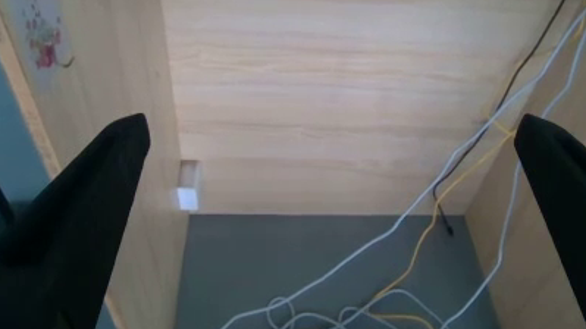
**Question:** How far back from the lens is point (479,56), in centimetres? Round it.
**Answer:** Depth: 94 centimetres.

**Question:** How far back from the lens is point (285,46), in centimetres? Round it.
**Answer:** Depth: 89 centimetres.

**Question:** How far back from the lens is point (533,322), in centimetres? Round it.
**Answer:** Depth: 101 centimetres.

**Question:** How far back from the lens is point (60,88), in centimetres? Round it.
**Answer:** Depth: 42 centimetres.

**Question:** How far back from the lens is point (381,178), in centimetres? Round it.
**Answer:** Depth: 119 centimetres.

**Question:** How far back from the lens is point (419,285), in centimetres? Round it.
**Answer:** Depth: 117 centimetres.

